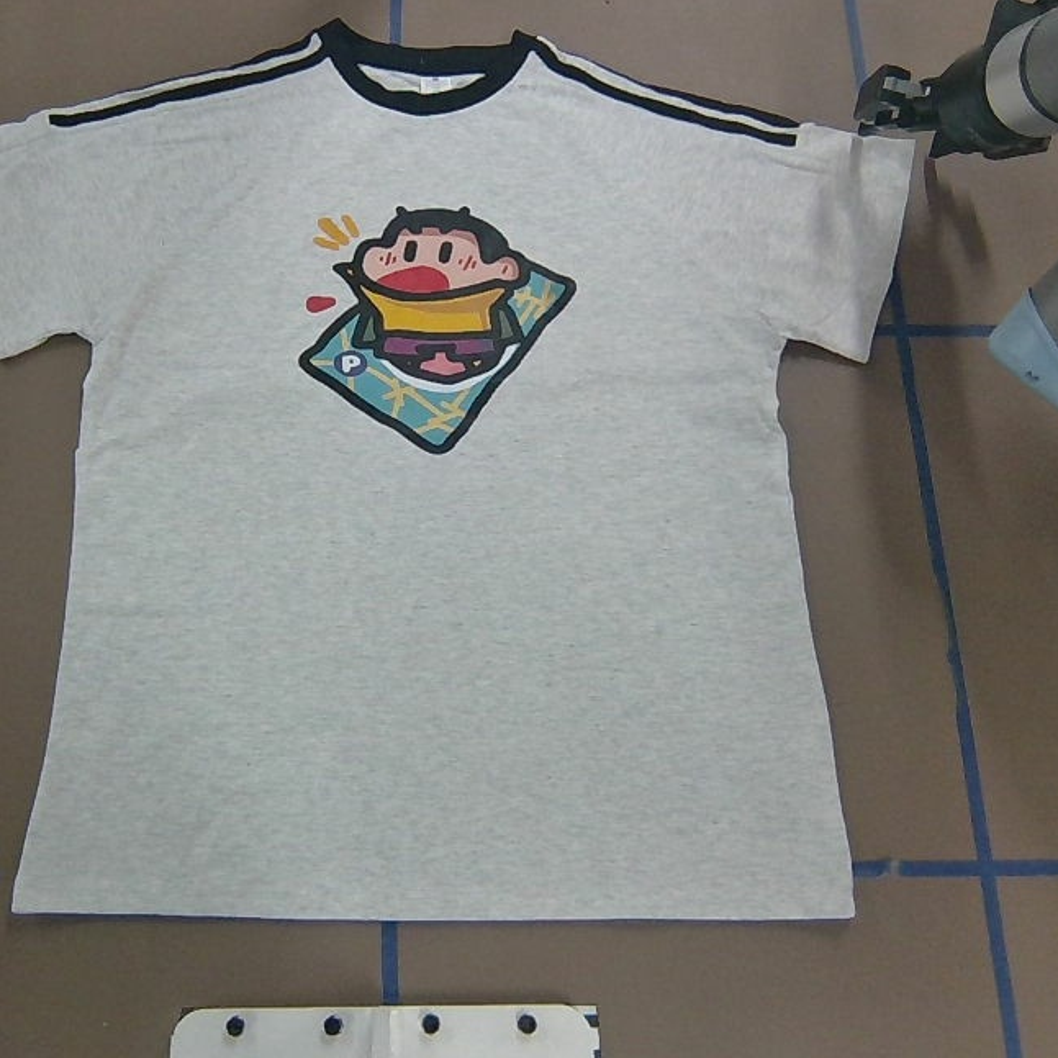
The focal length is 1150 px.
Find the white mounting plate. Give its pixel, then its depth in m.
(292, 1030), 0.708 m
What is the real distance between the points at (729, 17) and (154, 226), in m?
0.540
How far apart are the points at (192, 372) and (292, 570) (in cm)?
17.8
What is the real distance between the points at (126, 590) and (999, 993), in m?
0.639
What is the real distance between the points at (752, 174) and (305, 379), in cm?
40.7
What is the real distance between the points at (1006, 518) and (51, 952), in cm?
73.6
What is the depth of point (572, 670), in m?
0.802
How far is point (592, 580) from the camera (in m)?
0.825
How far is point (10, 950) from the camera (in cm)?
73.7
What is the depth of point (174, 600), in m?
0.818
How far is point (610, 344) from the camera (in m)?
0.892
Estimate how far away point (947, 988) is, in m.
0.736
